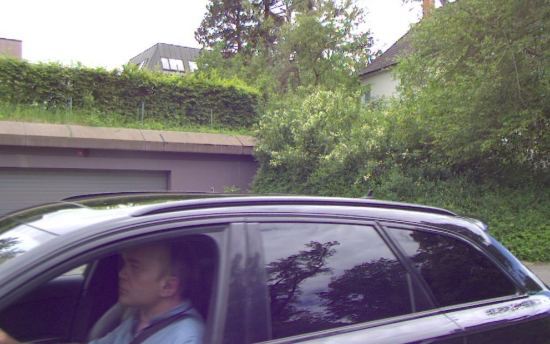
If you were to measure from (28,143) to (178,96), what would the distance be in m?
6.00

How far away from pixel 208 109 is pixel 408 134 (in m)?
7.96

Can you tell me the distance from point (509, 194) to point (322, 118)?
684 cm

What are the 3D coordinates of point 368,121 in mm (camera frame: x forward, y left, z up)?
(18859, -3155, 1647)

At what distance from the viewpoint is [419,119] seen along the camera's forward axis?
1572 cm

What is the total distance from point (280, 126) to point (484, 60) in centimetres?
717

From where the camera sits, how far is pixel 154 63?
19169 mm

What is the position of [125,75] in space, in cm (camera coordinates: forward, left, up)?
(1838, 510, 314)

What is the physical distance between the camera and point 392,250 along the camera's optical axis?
2239 mm

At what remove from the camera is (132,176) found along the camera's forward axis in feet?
57.5

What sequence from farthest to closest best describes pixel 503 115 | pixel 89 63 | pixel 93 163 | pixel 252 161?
pixel 252 161 > pixel 89 63 > pixel 93 163 > pixel 503 115

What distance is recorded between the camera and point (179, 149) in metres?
18.1

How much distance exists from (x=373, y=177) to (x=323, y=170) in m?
1.35

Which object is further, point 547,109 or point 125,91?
point 125,91

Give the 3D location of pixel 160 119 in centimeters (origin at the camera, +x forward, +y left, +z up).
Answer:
(1899, 402, 178)

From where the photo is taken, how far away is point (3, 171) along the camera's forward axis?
15344 mm

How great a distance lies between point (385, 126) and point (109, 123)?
845 cm

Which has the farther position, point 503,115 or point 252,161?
point 252,161

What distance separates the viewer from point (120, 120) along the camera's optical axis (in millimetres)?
17966

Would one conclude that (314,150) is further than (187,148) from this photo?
No

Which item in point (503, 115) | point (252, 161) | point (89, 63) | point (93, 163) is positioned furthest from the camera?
point (252, 161)

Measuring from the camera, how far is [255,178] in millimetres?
17957

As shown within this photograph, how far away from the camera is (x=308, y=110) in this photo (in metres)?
17.2
